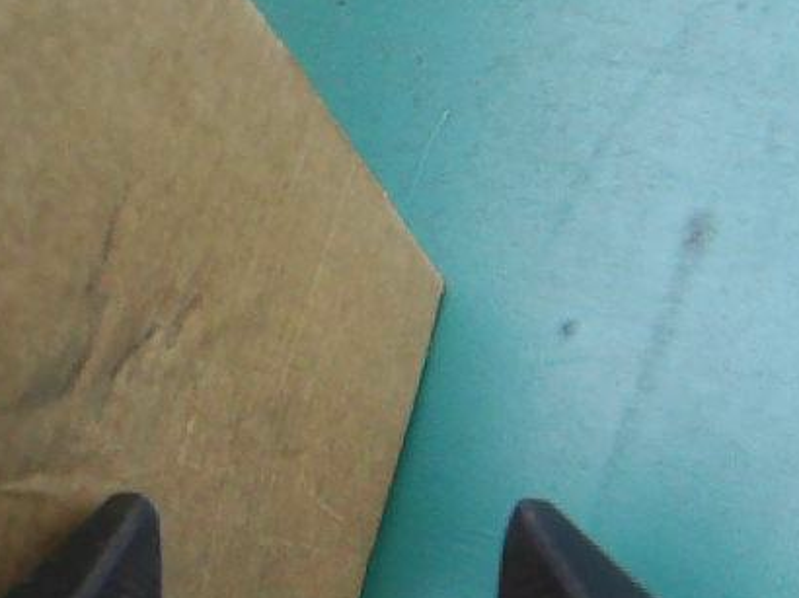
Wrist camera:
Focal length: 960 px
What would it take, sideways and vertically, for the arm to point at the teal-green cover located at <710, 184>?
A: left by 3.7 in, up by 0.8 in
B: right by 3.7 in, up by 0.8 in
B

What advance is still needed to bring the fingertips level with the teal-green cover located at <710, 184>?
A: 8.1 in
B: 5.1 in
B

